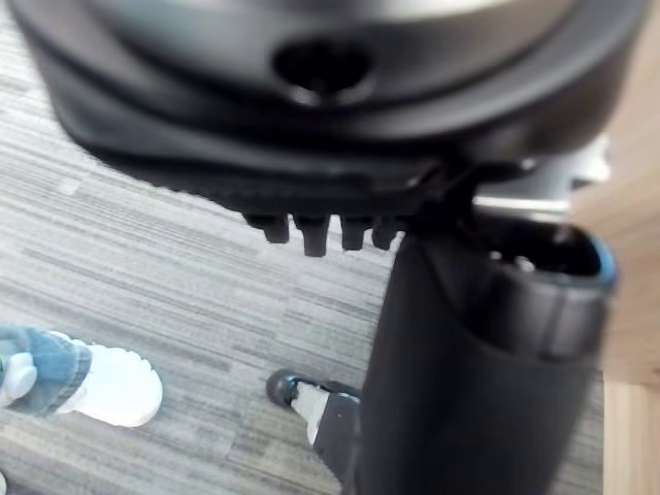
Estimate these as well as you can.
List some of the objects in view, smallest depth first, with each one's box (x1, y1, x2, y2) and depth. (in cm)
1. light wooden furniture: [575, 6, 660, 495]; 26.2 cm
2. white shoe: [53, 332, 163, 427]; 47.3 cm

